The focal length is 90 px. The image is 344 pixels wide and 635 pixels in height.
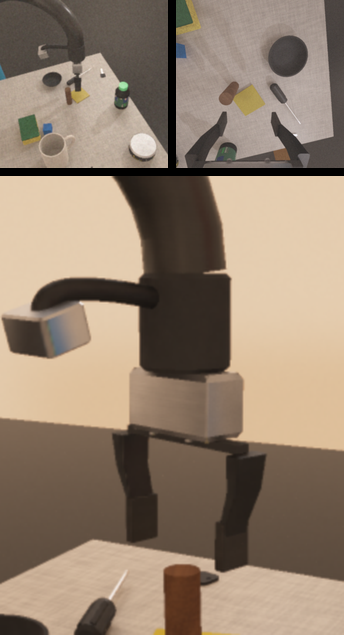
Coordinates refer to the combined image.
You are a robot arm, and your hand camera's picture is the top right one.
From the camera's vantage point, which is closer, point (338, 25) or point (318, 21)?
point (318, 21)

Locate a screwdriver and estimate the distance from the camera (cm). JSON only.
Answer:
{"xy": [280, 96], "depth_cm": 21.1}

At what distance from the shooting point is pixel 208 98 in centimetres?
21.4

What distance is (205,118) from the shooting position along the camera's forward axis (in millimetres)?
226

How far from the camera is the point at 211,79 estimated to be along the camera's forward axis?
20.4cm

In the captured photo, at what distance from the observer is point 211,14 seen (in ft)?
0.567

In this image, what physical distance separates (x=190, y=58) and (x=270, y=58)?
175 millimetres

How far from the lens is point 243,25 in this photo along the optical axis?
0.184 m

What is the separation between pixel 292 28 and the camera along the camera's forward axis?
0.645 ft

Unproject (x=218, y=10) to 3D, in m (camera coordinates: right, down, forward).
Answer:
(-0.084, -0.146, 0.173)

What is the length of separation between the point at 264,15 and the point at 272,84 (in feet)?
0.477

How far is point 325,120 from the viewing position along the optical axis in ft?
0.863

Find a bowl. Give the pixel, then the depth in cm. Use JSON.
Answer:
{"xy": [288, 56], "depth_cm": 20.6}

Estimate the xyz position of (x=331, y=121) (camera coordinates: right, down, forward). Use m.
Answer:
(0.195, 0.104, 0.266)

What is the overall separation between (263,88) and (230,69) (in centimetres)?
9.1

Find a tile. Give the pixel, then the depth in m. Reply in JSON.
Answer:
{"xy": [249, 100], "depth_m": 0.221}

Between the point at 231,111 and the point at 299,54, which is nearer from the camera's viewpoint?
the point at 299,54

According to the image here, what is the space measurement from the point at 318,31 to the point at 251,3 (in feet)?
0.498

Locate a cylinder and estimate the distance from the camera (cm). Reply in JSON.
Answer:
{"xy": [228, 94], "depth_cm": 13.6}

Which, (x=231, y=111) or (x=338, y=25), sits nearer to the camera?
(x=231, y=111)

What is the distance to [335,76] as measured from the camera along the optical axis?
1267 millimetres
